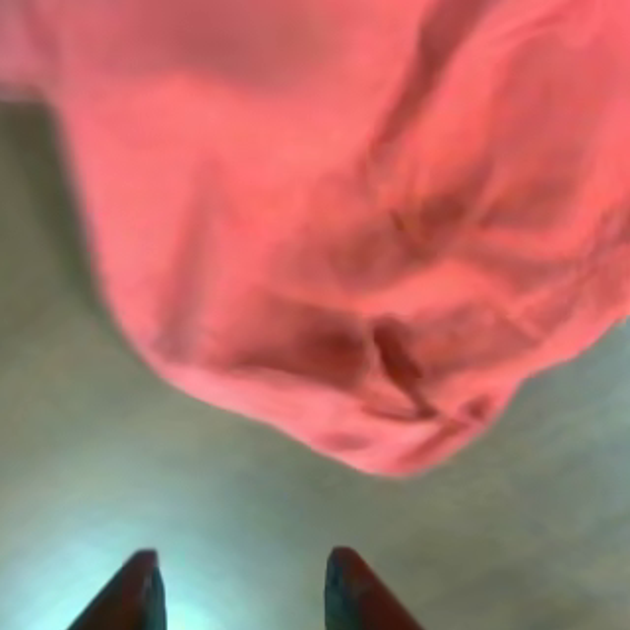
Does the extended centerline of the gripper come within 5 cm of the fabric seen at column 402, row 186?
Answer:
no
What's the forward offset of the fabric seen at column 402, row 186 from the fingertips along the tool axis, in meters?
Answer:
0.183 m
